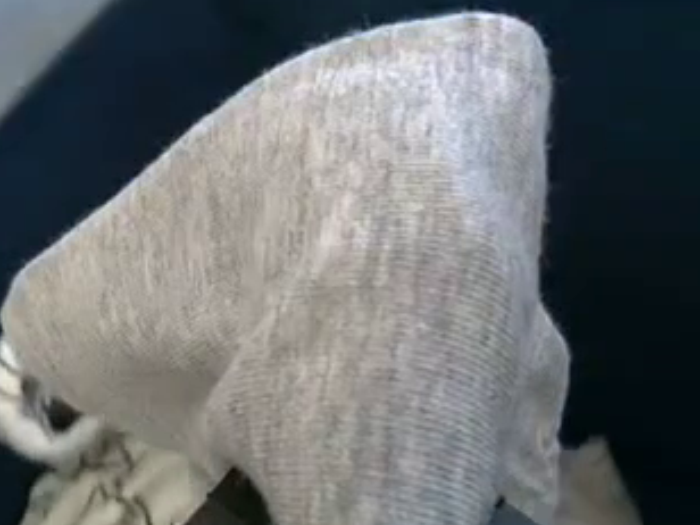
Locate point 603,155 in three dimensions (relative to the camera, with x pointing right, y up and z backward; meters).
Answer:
(0.070, 0.029, -0.222)

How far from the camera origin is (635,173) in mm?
220

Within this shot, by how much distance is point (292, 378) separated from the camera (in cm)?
7.3

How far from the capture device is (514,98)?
0.088 m

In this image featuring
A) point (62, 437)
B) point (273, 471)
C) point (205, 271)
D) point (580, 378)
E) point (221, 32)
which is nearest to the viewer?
point (273, 471)

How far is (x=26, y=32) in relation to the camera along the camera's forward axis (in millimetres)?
2091

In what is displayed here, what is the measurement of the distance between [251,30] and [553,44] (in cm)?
10.8

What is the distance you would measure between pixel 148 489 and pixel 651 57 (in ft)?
0.608

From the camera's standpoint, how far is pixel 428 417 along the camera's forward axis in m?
0.069

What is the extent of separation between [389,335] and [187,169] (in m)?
0.041

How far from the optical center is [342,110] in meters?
0.086

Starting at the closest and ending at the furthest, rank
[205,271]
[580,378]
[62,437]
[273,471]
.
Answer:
[273,471] → [205,271] → [62,437] → [580,378]

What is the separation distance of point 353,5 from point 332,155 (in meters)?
0.156

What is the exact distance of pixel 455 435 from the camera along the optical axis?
0.069 m

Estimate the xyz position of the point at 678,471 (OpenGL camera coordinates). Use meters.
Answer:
(0.148, -0.096, -0.350)

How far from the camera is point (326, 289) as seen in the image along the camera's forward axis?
7.6cm

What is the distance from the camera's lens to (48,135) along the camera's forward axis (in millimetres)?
219

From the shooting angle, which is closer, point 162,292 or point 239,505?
point 239,505

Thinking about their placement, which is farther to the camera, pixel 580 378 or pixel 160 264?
pixel 580 378

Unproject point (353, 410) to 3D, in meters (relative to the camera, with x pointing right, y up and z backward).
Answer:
(0.000, -0.014, -0.069)

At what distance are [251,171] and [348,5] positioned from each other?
15.2 centimetres

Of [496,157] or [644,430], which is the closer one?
[496,157]

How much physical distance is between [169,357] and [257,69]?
19.1 centimetres
